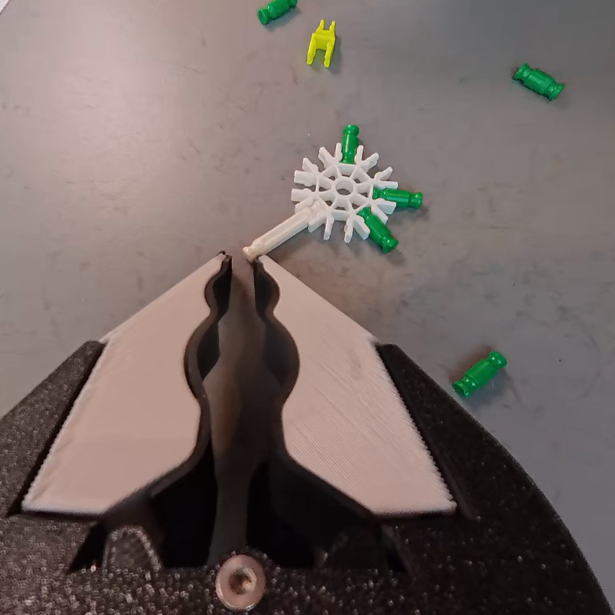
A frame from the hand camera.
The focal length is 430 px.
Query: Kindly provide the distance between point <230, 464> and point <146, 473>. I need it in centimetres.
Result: 7.4 cm or so.
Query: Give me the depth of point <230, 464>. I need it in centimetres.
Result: 13.6 cm or so.
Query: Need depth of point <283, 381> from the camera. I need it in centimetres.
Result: Approximately 11.0 cm.
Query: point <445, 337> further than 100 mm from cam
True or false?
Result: True.
